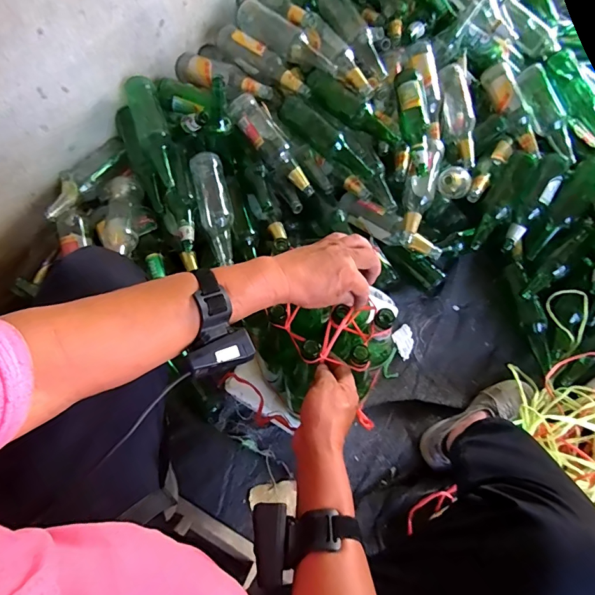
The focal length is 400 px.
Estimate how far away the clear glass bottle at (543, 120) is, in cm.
99.3
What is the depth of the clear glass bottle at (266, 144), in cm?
89.6
